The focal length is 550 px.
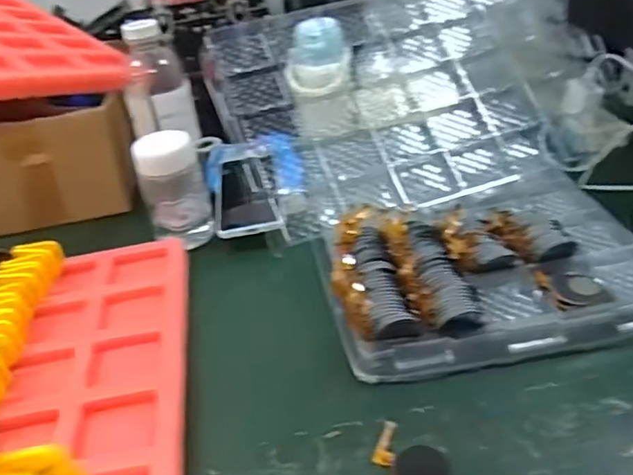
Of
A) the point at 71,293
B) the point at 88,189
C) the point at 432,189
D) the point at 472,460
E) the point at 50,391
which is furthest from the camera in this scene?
the point at 88,189

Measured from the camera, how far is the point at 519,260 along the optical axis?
0.54m

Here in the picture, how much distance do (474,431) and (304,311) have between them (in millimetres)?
212

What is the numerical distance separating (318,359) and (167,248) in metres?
0.22

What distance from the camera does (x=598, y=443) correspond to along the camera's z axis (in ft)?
1.34

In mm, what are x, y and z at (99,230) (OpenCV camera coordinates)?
(-304, -9, 770)

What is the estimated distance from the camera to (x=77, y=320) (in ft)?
1.75

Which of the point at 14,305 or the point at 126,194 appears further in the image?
the point at 126,194

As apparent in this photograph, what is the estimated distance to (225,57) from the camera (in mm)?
680

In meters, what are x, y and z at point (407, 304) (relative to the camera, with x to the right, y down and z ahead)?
(0.078, 0.058, 0.482)

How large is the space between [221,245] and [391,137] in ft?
0.78

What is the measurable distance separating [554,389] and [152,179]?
449 millimetres

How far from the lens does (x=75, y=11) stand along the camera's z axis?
3.530ft

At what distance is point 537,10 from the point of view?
81.7 centimetres

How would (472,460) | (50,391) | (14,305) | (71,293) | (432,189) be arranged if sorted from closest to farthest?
1. (472,460)
2. (50,391)
3. (14,305)
4. (71,293)
5. (432,189)

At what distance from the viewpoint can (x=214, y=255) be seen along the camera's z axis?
25.62 inches

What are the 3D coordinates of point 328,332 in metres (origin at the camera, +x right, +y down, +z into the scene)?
(0.011, 0.094, 0.552)

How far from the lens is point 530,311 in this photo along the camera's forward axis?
512 mm

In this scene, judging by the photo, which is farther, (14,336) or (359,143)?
(359,143)

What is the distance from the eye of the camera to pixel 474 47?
2.366 feet

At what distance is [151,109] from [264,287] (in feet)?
0.85

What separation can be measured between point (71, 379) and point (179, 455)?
5.14 inches

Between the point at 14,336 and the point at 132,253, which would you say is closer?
the point at 14,336
